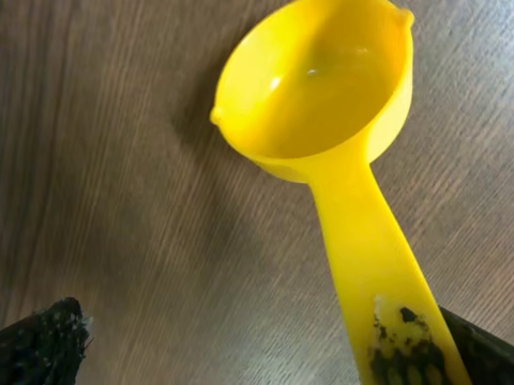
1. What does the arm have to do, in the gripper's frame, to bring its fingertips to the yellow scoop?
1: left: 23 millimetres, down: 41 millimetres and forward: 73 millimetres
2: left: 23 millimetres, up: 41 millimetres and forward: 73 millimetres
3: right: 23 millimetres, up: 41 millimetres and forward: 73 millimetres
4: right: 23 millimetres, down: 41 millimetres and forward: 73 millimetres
3
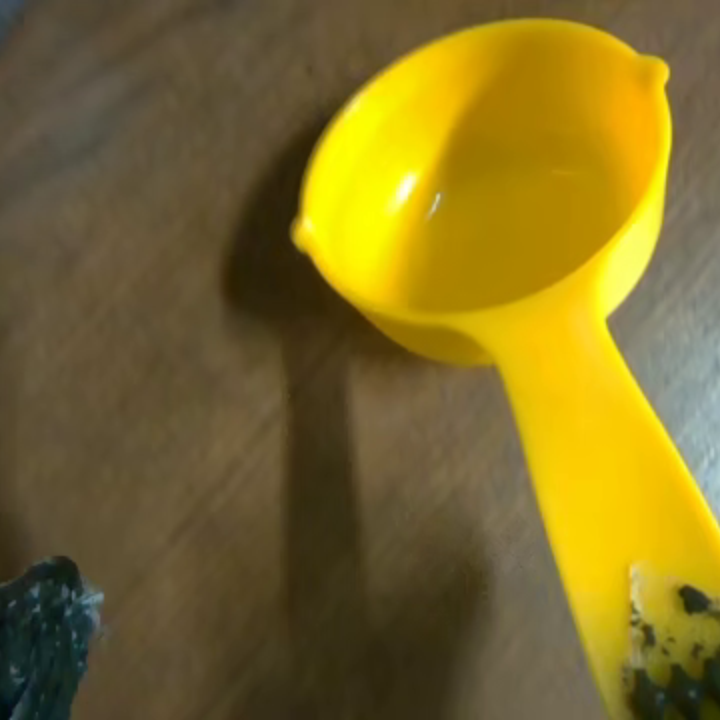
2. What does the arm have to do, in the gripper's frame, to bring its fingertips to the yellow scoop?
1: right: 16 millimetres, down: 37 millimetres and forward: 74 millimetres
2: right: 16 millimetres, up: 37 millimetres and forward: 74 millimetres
2
